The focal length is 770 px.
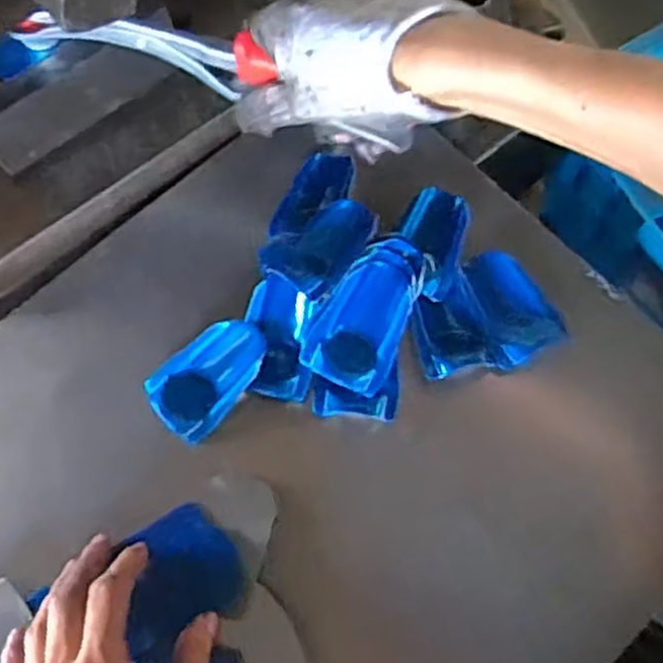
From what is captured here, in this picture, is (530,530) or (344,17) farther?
(530,530)

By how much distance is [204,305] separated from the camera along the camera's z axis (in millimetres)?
441

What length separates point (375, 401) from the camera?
401 mm

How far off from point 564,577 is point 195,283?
25.8cm

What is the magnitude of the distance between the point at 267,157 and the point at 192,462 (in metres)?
0.196

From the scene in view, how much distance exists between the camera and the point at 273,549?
392mm

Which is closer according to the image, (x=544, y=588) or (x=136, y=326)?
(x=544, y=588)

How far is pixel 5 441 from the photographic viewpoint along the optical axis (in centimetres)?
41.4

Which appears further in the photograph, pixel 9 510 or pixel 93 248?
pixel 93 248

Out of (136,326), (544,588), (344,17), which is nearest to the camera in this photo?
(344,17)

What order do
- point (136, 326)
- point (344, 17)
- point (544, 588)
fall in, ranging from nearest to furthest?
point (344, 17) → point (544, 588) → point (136, 326)

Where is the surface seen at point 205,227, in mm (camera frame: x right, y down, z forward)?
(-76, -63, 470)

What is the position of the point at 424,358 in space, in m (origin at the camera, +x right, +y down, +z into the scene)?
(0.050, 0.014, 0.415)

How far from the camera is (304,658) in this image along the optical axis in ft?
1.224

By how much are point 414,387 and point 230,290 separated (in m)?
0.119

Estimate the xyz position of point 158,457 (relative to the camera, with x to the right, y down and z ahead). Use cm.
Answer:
(-8.9, 6.5, 40.6)

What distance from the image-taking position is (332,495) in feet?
1.339

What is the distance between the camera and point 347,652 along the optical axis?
0.389 meters

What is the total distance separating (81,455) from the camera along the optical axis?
41.0 centimetres

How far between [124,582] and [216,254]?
194mm

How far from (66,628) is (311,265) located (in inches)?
8.21

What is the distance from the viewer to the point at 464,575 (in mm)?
400

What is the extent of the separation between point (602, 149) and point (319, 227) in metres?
0.181
